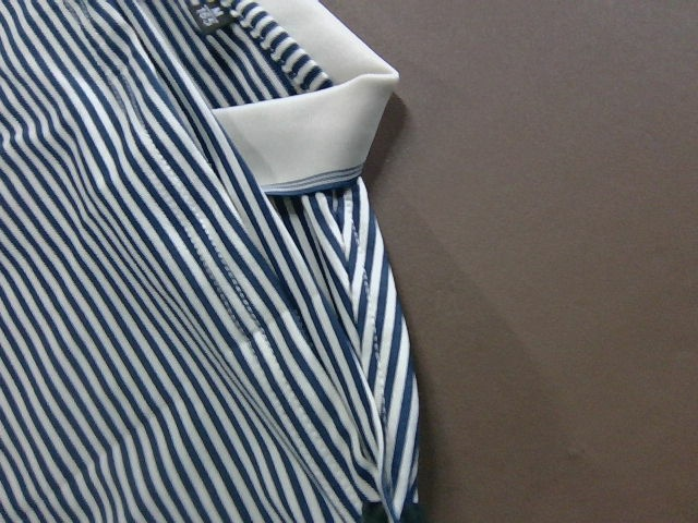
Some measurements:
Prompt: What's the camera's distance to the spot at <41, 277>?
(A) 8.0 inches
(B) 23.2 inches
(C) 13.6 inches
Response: A

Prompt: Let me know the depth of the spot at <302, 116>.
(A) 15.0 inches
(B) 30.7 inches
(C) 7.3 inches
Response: C

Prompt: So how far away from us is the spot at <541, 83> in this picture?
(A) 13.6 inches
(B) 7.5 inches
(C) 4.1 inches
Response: B

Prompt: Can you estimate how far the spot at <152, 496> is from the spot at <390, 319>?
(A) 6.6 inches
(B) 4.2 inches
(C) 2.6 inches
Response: B

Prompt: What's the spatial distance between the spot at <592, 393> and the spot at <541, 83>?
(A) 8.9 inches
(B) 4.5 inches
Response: B

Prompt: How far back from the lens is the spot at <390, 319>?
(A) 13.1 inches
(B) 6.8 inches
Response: B

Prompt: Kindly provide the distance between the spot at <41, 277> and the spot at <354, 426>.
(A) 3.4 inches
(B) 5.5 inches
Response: B

